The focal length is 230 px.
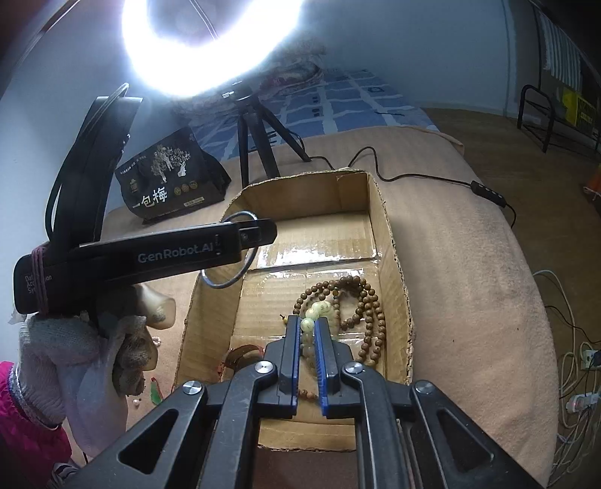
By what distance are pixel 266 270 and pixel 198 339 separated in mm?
112

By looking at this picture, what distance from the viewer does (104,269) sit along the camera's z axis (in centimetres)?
6.6

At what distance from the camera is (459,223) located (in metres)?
0.24

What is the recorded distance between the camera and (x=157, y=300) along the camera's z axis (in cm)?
13.1

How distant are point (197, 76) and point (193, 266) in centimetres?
28.3

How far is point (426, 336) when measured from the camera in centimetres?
18.2

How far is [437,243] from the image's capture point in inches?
9.16

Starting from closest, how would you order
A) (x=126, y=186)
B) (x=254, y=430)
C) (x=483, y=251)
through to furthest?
(x=254, y=430)
(x=483, y=251)
(x=126, y=186)

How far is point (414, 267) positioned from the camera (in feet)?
0.74

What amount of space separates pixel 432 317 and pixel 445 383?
6.5cm

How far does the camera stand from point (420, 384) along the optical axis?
0.206ft

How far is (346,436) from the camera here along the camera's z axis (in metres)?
0.13

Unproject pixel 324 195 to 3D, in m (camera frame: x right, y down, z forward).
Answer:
(0.027, -0.081, 0.274)

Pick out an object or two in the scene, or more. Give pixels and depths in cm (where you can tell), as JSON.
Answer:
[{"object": "ring light", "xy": [212, 45]}, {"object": "pale green bead bracelet", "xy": [319, 309]}, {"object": "bangle", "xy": [229, 282]}, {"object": "box", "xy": [391, 241], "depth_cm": 17.9}, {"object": "brown beads", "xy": [370, 301], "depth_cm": 20.5}]

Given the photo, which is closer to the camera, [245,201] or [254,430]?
[254,430]

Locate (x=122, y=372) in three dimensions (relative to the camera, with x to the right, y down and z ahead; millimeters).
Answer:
(-112, 69, 98)

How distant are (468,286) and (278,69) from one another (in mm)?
1043

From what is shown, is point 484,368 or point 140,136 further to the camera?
point 140,136
